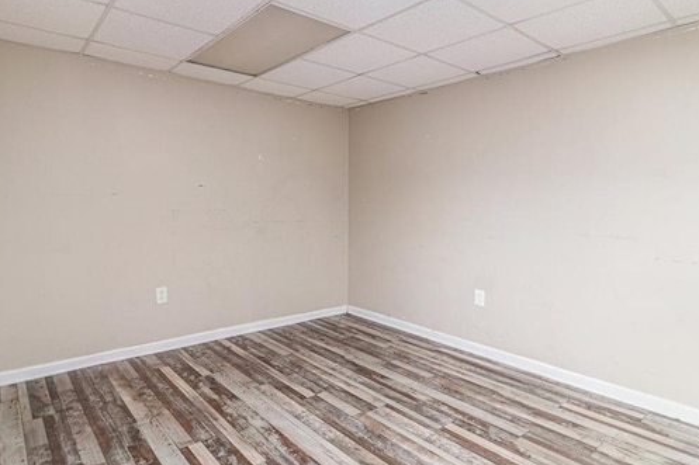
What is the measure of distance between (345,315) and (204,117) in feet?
8.42

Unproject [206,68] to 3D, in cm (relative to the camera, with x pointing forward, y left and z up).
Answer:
(320, 114, 131)

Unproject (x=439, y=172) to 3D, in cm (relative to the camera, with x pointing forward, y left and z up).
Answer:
(386, -81, 56)

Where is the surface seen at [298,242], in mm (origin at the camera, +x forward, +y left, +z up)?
(4406, 541, -95)

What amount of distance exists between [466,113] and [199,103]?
2.32 metres

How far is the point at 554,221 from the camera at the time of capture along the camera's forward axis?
10.3 ft

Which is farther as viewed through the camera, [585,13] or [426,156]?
[426,156]

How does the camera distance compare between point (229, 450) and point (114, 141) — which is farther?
point (114, 141)

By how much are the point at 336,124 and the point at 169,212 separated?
6.88 feet

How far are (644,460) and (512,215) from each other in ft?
5.57

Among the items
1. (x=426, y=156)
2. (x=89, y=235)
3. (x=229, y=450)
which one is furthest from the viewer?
(x=426, y=156)

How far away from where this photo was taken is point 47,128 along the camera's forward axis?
2.83 m

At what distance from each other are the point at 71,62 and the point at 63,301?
68.7 inches

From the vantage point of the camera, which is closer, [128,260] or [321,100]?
[128,260]

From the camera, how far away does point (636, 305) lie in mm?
2810

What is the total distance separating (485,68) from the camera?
10.6 feet

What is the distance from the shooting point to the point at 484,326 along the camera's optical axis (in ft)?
11.8

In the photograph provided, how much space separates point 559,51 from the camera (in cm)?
286

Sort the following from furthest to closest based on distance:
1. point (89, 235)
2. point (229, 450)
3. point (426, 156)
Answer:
point (426, 156) → point (89, 235) → point (229, 450)

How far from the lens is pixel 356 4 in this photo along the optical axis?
2167 mm

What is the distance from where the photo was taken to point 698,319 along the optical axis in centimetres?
259

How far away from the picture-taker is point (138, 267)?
3318mm

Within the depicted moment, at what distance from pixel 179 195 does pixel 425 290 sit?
2.38 m
